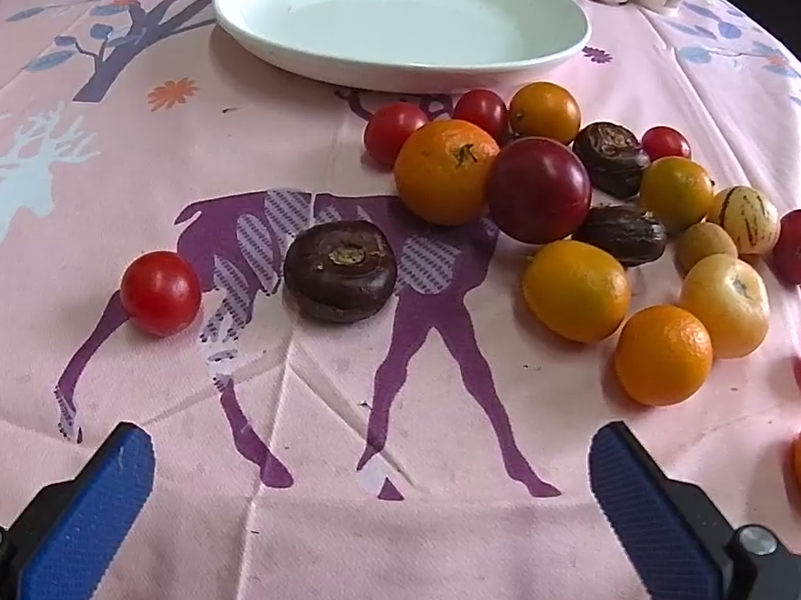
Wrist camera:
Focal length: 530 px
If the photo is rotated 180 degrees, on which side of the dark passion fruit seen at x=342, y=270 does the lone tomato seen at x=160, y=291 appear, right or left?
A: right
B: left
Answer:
A
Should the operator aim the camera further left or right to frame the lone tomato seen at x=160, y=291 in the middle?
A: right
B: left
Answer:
B
